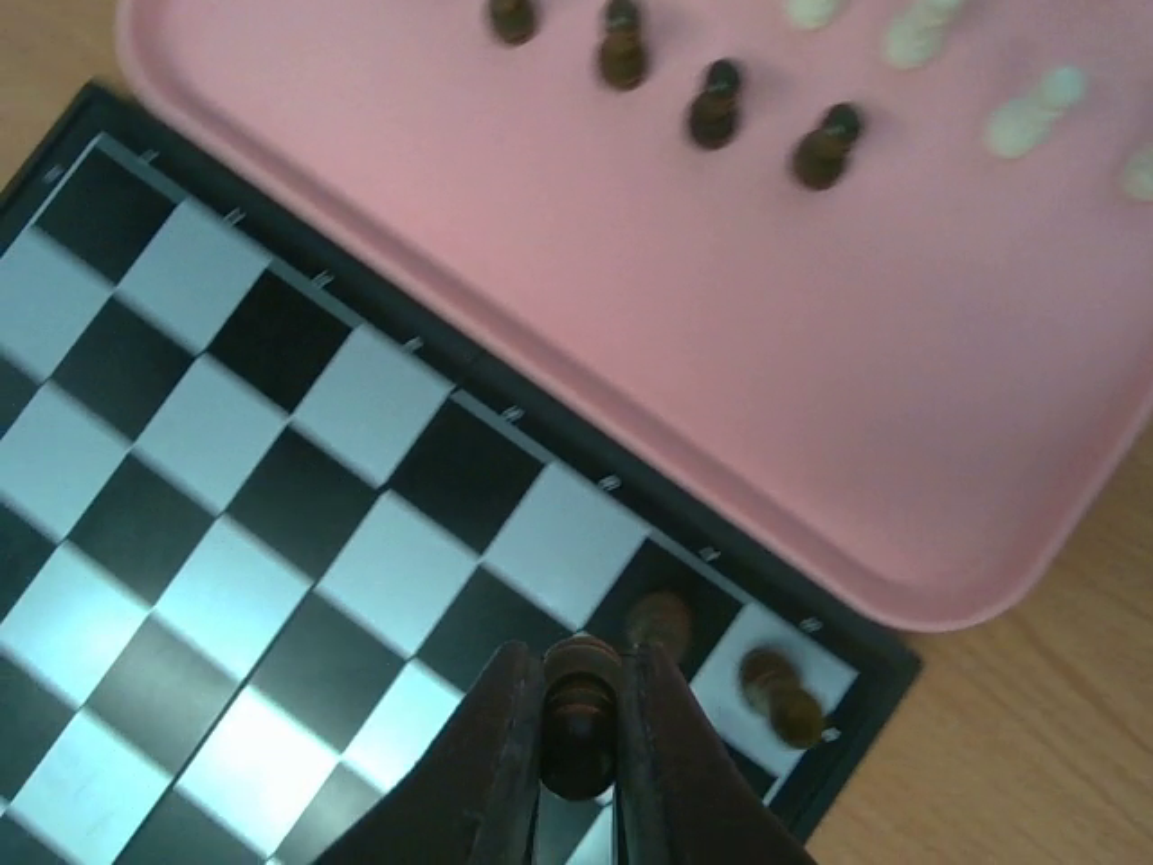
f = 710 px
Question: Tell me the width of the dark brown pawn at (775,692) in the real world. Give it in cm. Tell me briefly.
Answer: Something like 1.1cm.

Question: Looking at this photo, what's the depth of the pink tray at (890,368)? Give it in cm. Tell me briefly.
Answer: 19.9cm or so.

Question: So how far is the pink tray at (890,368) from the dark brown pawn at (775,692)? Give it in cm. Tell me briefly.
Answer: Looks like 9.8cm.

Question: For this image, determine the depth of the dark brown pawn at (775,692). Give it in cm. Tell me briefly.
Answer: I'd say 15.6cm.

